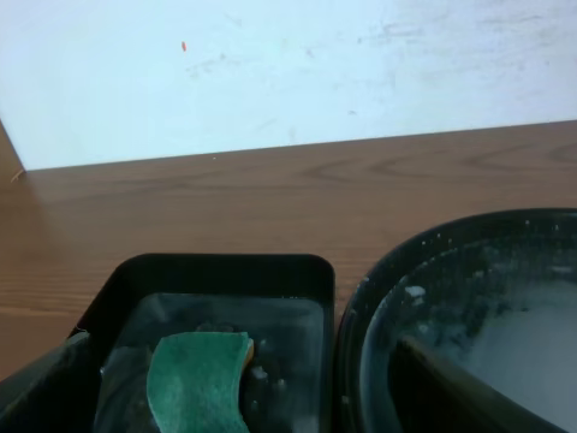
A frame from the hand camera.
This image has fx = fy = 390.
Operator: How much space is there between your fingertips and the green sponge? Roughly is fine.
Robot: ~7 inches
